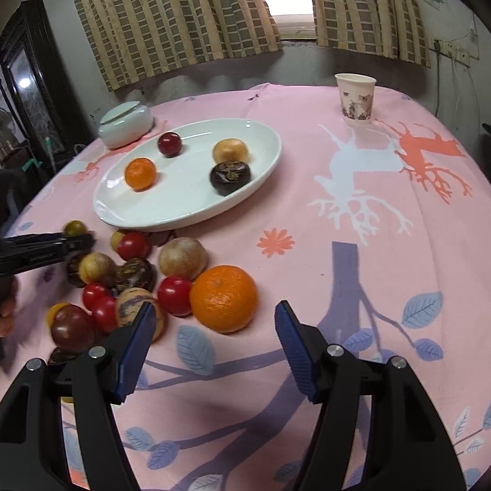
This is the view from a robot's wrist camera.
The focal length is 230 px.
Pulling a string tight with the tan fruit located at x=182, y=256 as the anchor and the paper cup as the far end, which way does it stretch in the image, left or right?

right

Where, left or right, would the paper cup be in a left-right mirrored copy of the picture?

left

